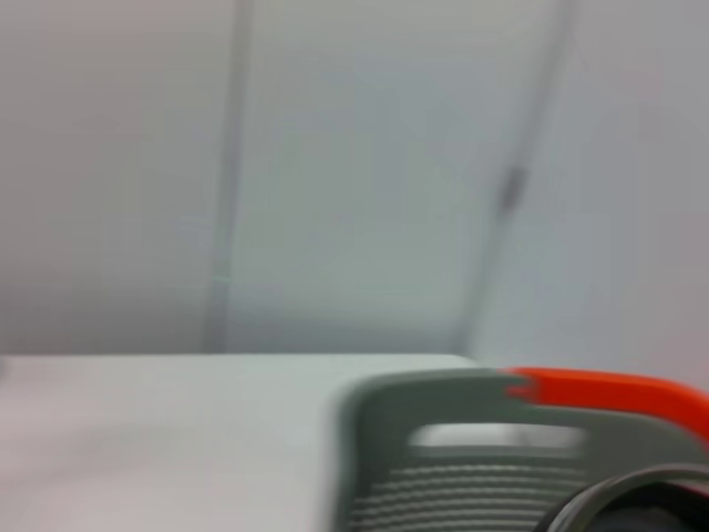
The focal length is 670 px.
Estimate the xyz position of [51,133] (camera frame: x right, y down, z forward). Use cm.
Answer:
(-30.0, -13.2, 65.7)

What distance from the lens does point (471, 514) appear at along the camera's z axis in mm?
458

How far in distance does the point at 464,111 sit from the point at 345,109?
11.8 centimetres

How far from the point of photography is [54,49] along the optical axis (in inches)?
24.37

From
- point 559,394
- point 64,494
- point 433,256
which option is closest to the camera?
point 559,394

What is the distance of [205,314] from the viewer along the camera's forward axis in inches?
30.22

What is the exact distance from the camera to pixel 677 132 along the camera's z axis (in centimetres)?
54.5

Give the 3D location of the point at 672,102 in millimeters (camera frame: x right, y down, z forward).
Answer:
(252, -135, 548)

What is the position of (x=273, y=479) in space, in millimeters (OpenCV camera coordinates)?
(-74, 176, 565)

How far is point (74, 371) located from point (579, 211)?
0.512 meters

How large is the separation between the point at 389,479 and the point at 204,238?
38.4 cm

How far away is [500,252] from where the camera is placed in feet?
2.447

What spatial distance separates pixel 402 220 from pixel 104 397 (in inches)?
13.57

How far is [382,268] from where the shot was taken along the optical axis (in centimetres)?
75.4

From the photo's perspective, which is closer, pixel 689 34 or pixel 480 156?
pixel 689 34

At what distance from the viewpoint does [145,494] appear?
0.535 metres

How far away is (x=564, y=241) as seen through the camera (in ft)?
2.209

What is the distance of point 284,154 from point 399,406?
0.357 meters

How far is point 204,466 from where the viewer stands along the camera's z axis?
0.569m

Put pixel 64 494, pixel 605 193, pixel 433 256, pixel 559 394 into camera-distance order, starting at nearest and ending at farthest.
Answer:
pixel 559 394 < pixel 64 494 < pixel 605 193 < pixel 433 256

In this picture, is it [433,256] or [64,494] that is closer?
[64,494]

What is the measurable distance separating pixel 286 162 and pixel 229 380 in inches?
8.94

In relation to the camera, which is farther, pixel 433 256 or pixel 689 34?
pixel 433 256
